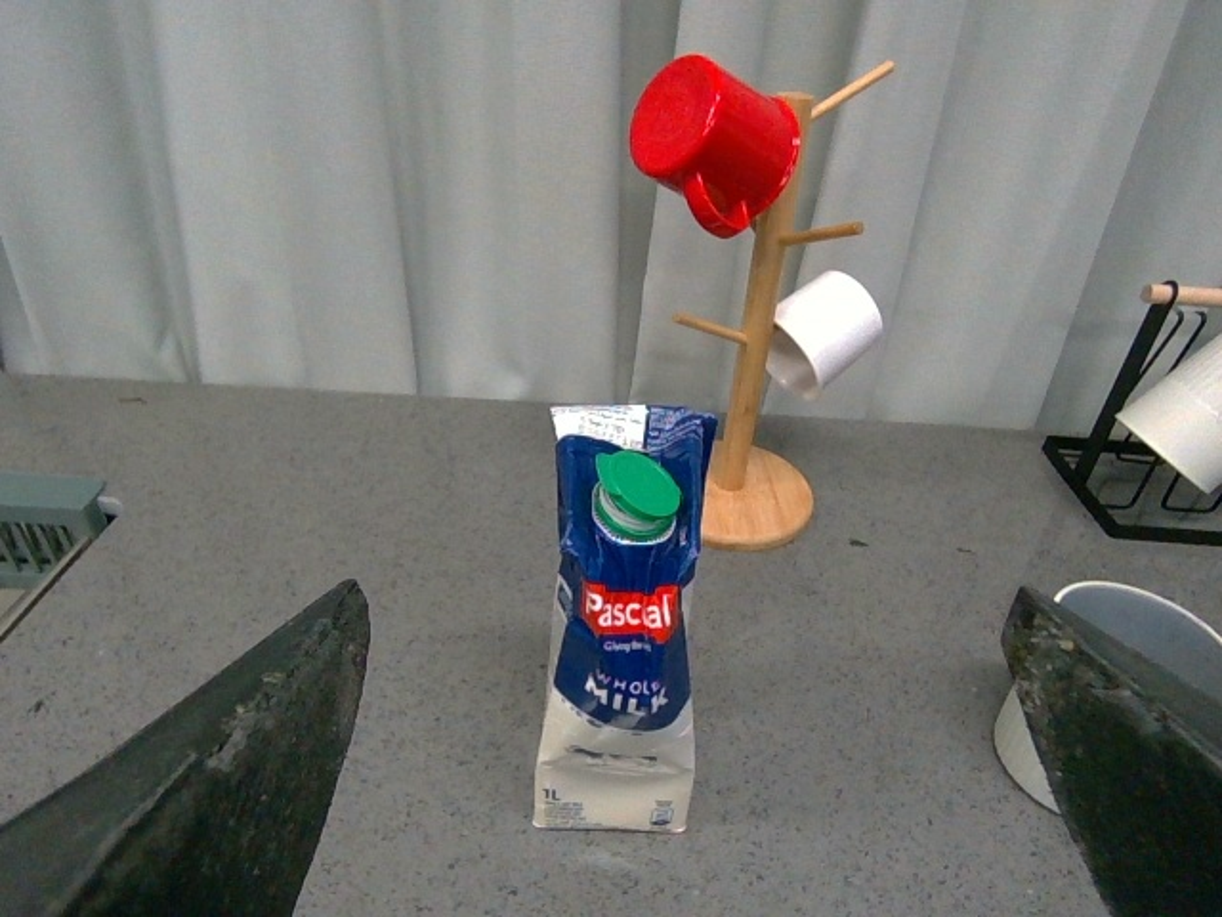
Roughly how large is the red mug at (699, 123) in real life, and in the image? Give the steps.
Real size: about 9.1 cm
Edge pixels: (653, 81), (778, 195)
Size in pixels = sqrt((778 - 653)^2 + (195 - 81)^2) = 169 px
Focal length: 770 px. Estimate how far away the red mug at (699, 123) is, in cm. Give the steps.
Depth = focal length * real size / size in pixels = 770 * 9.1 / 169 = 41.5 cm
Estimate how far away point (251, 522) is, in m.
0.55
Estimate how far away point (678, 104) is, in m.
0.39
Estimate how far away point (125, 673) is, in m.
0.43
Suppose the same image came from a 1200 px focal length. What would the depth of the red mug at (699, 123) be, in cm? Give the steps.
Depth = focal length * real size / size in pixels = 1200 * 9.1 / 169 = 64.6 cm
